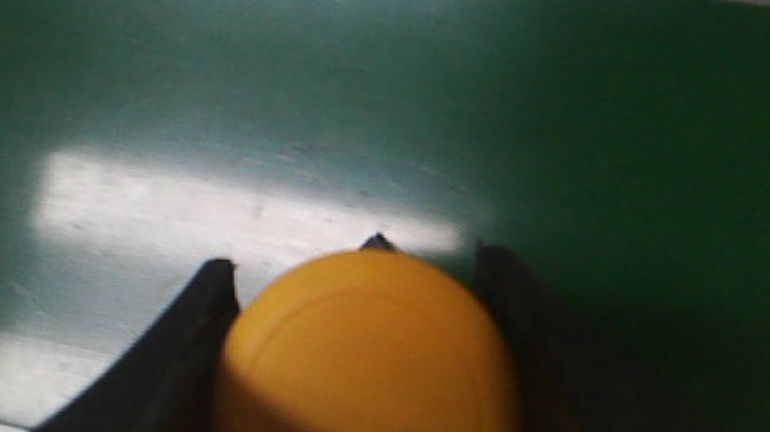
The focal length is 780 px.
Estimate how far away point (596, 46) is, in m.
0.22
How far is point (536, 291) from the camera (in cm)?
9.7
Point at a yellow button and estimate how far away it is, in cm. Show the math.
Pixel: (363, 388)
Opposite edges: (219, 375), (512, 375)
Span in pixels = 512 - 219 = 293 px
Actual span ≈ 3.3 cm
Depth = focal length · actual span / span in pixels = 780 · 3.3 / 293 = 8.8 cm
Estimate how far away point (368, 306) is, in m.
0.09
